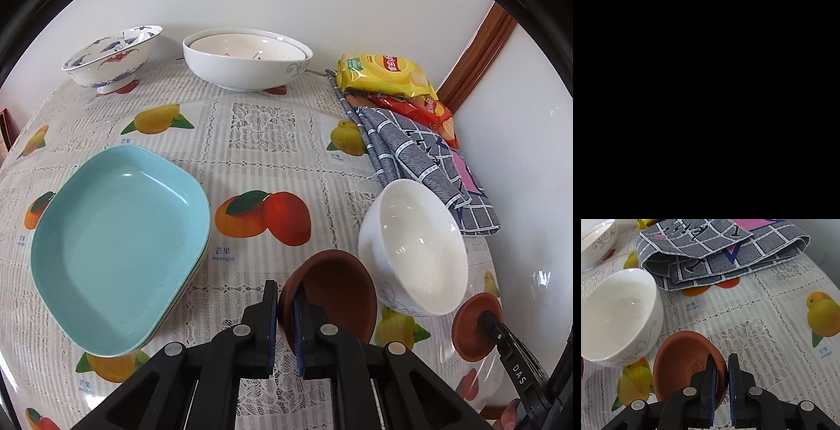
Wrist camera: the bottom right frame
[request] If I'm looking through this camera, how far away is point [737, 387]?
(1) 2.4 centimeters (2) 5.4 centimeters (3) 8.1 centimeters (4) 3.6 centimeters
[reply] (3) 8.1 centimeters
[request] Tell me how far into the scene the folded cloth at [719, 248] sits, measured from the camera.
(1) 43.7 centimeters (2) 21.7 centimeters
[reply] (2) 21.7 centimeters
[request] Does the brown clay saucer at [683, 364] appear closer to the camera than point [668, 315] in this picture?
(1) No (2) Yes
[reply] (2) Yes
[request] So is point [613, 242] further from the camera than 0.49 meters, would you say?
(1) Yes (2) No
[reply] (2) No
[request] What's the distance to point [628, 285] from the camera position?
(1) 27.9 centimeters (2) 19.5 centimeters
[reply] (2) 19.5 centimeters
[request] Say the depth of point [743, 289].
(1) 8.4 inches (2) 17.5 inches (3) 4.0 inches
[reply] (1) 8.4 inches
